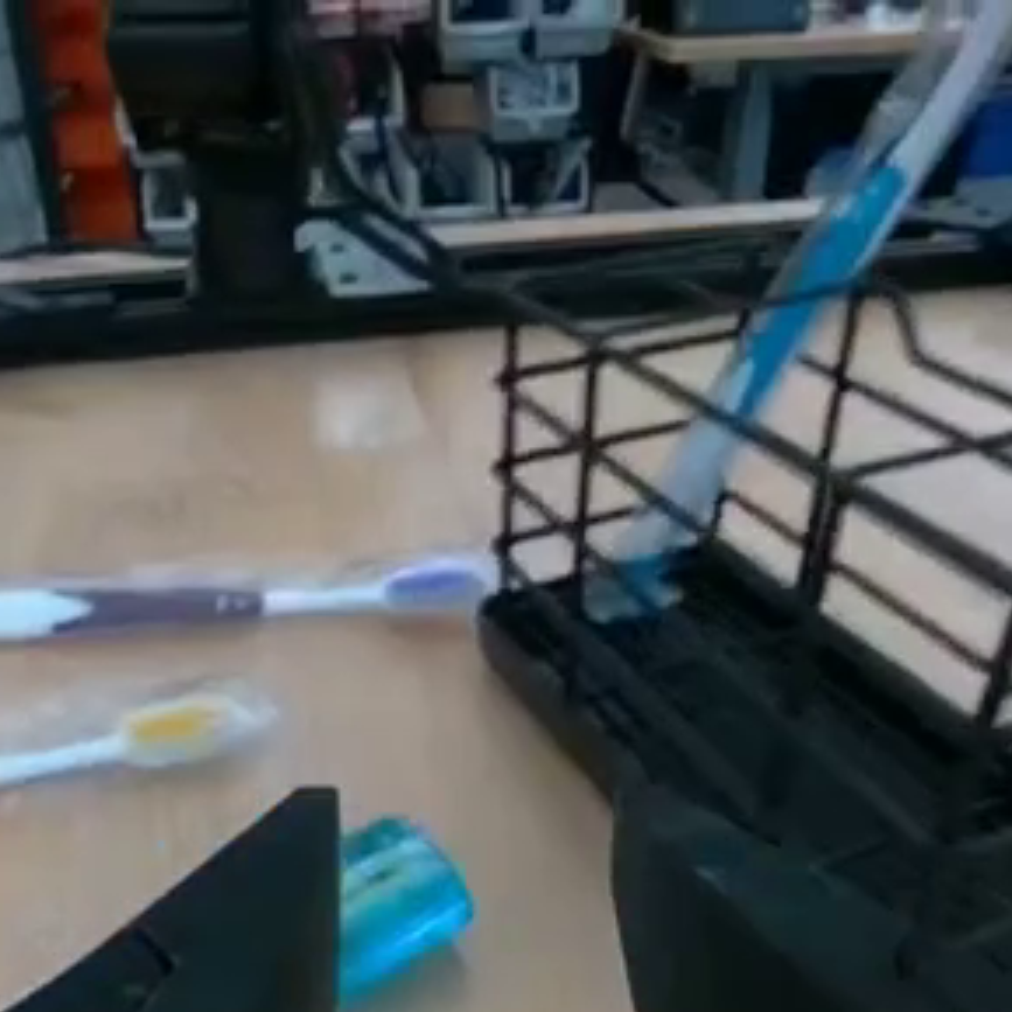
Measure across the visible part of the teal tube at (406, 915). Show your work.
True size ≈ 2.9 cm
Edge pixels: (405, 970), (409, 819)
Size in the image = √((409 − 405)² + (970 − 819)²) = 151 px
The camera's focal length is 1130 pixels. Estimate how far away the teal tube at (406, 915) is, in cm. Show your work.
Depth = focal length × true size ÷ size in the image = 1130 × 2.9 ÷ 151 = 21.7 cm
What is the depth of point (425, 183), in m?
2.072
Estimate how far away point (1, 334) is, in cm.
50.8
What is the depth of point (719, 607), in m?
0.297
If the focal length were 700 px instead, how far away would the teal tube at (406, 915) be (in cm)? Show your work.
Depth = focal length × true size ÷ size in the image = 700 × 2.9 ÷ 151 = 13.4 cm
